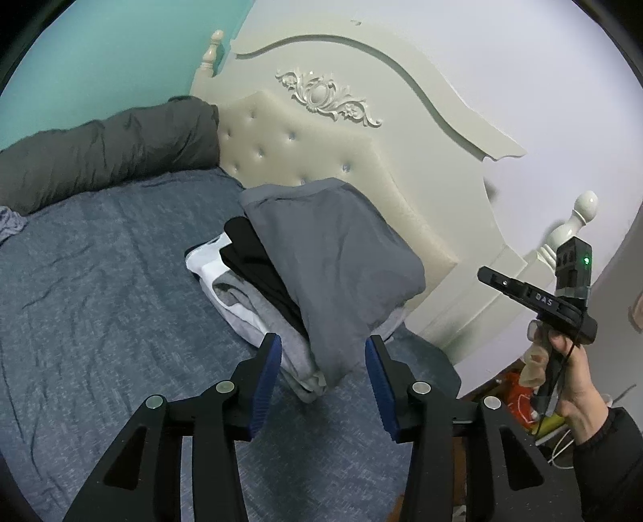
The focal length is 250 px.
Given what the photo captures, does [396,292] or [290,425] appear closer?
[396,292]

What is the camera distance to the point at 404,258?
1.034ft

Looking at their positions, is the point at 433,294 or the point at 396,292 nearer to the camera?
the point at 396,292

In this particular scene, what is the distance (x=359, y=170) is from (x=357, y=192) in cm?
21.4

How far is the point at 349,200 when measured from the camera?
35.2cm

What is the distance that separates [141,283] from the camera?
1.361ft

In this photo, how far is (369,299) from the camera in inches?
9.70

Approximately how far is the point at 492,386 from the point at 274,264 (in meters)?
1.551

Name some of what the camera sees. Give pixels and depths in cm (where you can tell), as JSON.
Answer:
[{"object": "rolled dark grey duvet", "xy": [101, 153]}, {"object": "grey garment", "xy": [334, 257], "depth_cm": 26.7}, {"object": "blue sheet", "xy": [101, 301]}, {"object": "cream tufted headboard", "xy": [322, 161], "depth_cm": 59.5}]

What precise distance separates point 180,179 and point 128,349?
0.595 m

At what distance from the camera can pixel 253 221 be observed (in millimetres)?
271

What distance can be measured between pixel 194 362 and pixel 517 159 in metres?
0.814

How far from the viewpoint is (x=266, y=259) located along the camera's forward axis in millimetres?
274

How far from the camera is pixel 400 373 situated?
8.7 centimetres

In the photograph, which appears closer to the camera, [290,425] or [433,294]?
[290,425]

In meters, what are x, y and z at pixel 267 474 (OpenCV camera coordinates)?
(-0.083, 0.303, 0.273)

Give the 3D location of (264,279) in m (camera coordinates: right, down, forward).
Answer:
(-0.068, 0.008, 0.283)

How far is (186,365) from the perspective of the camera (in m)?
0.354
